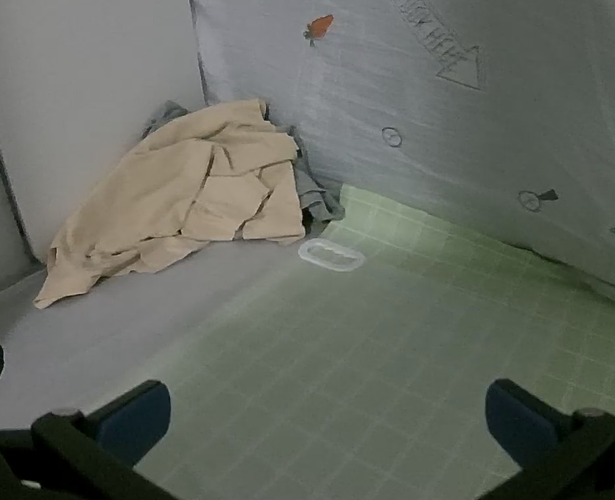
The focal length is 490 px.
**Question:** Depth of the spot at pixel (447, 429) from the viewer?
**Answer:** 0.435 m.

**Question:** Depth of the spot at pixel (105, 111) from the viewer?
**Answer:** 0.789 m.

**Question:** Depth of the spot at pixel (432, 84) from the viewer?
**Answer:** 0.576 m.

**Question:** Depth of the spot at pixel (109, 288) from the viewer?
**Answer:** 0.708 m.

